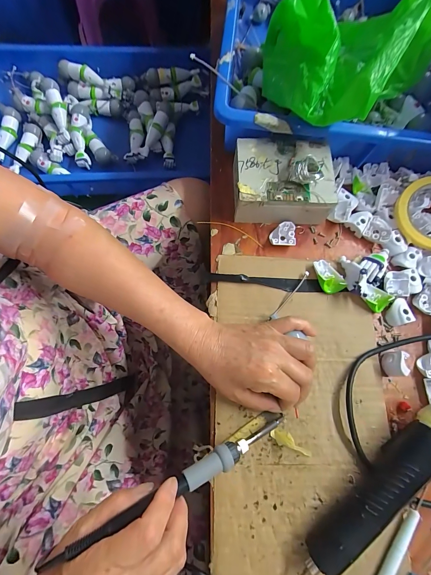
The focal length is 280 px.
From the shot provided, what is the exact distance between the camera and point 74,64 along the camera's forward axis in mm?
632

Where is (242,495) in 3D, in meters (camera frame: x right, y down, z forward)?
(0.028, 0.211, 0.281)

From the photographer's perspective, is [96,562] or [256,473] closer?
[96,562]

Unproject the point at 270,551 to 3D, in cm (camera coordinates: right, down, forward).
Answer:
(5.3, 25.5, 26.7)

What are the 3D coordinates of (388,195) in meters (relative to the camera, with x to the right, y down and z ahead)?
(0.237, -0.126, 0.377)

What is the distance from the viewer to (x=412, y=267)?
356 mm

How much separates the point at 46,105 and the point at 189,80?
0.34 meters

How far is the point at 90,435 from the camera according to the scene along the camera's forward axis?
0.38 meters

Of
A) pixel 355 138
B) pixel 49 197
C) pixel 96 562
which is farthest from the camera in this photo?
pixel 355 138

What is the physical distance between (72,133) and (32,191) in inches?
17.50

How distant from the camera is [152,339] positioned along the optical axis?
51.1cm

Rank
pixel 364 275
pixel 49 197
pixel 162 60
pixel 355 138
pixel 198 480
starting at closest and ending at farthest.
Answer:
pixel 198 480 → pixel 49 197 → pixel 364 275 → pixel 355 138 → pixel 162 60

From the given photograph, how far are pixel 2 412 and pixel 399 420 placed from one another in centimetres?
40.0

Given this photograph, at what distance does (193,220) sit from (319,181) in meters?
0.18

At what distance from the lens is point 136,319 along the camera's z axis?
293 mm

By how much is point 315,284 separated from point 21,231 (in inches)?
12.68

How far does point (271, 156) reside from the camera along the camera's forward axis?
347 mm

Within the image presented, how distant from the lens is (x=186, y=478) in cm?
23.8

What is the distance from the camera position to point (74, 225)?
273 mm

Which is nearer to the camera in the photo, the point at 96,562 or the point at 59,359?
the point at 96,562

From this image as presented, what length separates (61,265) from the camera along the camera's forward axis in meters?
0.28

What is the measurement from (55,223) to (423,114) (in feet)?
1.56

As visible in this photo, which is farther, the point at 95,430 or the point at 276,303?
the point at 95,430
